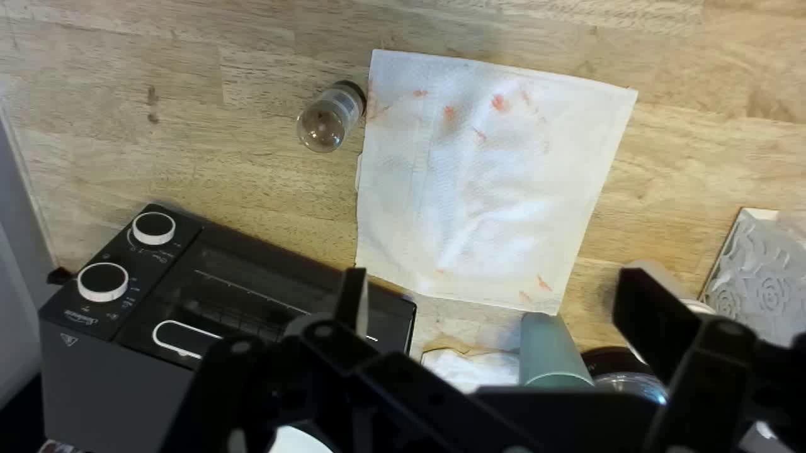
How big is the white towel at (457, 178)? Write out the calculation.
Actual size ≈ 27.3 cm
Edge pixels: (361, 163), (595, 201)
Size in pixels = √((595 − 361)² + (201 − 163)²) = 237 px
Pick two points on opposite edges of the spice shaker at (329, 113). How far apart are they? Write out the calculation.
Actual size ≈ 4.4 cm
Edge pixels: (314, 98), (349, 133)
Size in pixels = √((349 − 314)² + (133 − 98)²) = 49 px
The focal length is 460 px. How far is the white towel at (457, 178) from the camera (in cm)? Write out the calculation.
Depth = focal length × actual size / size in pixels = 460 × 27.3 / 237 = 53.0 cm
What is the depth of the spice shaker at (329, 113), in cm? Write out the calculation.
Depth = focal length × actual size / size in pixels = 460 × 4.4 / 49 = 41.3 cm
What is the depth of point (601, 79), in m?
0.462
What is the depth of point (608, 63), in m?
0.453
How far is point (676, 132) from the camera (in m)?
0.479
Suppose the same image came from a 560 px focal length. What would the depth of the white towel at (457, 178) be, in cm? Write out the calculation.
Depth = focal length × actual size / size in pixels = 560 × 27.3 / 237 = 64.5 cm
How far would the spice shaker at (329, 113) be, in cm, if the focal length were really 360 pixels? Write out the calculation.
Depth = focal length × actual size / size in pixels = 360 × 4.4 / 49 = 32.3 cm
